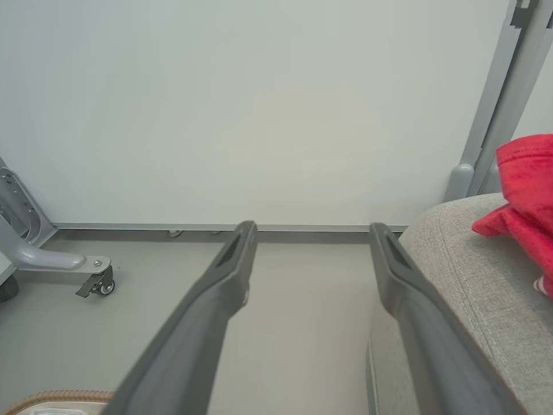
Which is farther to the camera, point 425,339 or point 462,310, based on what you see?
point 462,310

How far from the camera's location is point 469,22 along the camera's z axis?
373 millimetres

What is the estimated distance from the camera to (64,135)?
0.58 meters

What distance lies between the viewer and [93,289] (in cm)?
60.7

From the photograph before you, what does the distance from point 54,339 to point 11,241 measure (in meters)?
0.22

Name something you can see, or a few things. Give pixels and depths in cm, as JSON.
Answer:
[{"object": "basket", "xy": [61, 397], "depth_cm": 34.5}, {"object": "seat", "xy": [481, 287], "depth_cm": 19.4}]

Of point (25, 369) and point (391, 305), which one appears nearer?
point (391, 305)

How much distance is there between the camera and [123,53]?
468 millimetres

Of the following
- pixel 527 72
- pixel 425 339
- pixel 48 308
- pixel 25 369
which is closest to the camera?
pixel 425 339

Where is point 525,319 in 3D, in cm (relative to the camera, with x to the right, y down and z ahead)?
(16.0, 7.2, 16.4)

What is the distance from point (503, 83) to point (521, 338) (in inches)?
17.44

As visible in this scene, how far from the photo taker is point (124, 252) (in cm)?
74.8

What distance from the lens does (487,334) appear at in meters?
0.17

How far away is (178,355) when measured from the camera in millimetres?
64

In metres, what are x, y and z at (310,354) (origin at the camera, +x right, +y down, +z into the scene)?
(0.060, 0.256, 0.488)

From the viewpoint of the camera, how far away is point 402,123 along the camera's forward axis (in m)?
0.47

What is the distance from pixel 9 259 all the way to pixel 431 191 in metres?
0.89

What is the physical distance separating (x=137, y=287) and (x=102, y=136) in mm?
327
